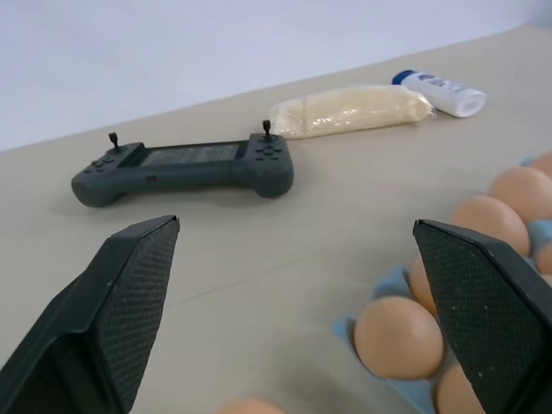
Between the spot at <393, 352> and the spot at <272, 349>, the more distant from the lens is the spot at <272, 349>.
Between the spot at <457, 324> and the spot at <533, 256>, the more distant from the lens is the spot at <533, 256>.
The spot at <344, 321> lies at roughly 17.7 cm from the camera.
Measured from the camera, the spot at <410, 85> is 46.5 cm away.
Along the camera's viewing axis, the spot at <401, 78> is 48.6 cm out.
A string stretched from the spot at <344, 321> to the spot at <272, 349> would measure 4.6 cm.
